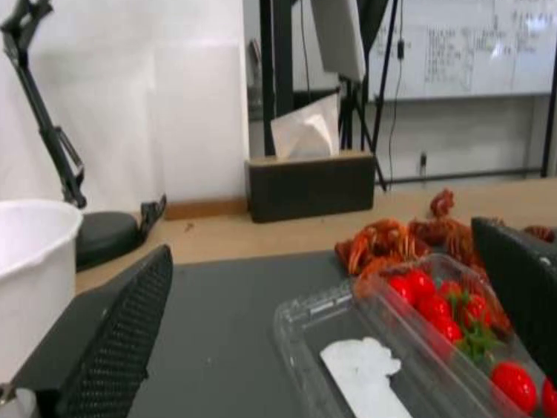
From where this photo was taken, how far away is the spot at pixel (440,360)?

26.8 cm

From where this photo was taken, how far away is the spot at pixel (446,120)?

286.3 cm

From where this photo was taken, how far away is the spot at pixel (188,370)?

31.1 cm

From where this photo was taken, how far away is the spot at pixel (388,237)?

46.7 cm

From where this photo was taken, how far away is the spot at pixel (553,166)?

284.5 cm

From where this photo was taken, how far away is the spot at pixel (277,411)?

26.5 cm

